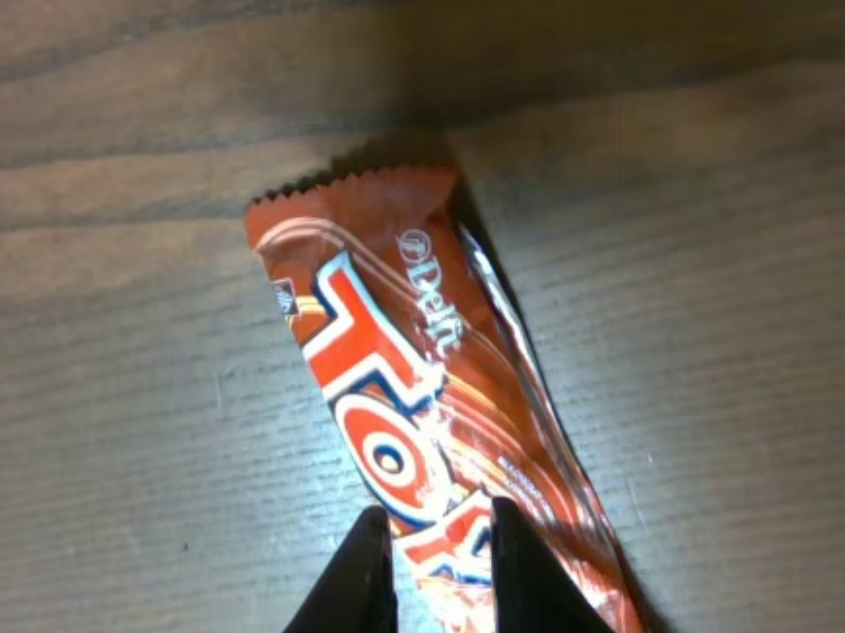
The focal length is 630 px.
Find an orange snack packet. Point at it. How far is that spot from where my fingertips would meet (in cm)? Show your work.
Where the fingertips would meet: at (422, 558), depth: about 9.5 cm
Orange snack packet: at (393, 299), depth: about 13.0 cm
Ahead = object depth - fingertip depth = 13.0 - 9.5 = 3.5 cm
Right of the fingertips: about -0.6 cm
Down from the fingertips: about -4.0 cm
Distance = sqrt(ahead^2 + right^2 + down^2) = sqrt(3.5^2 + (-0.6)^2 + (-4.0)^2) = 5.3 cm
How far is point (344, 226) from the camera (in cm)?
12.9
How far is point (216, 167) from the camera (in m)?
0.140
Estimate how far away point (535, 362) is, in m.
0.148
